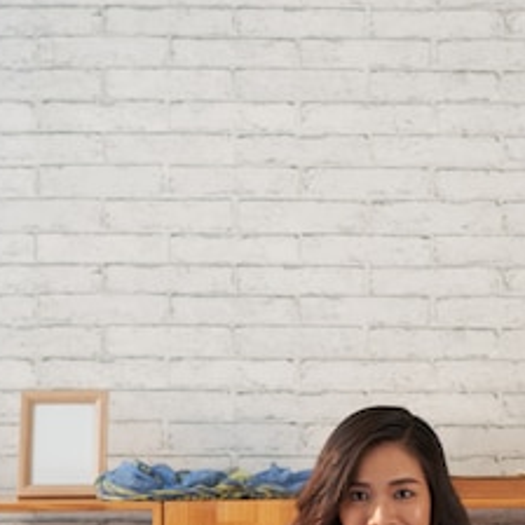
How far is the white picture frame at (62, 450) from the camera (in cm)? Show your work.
Opposite edges: (63, 390), (62, 497)
Real size ≈ 23.3 cm
Apparent size = sqrt((63 - 62)^2 + (497 - 390)^2) = 107 px
Focal length ≈ 1780 px
Depth = focal length * real size / apparent size = 1780 * 23.3 / 107 = 387.6 cm
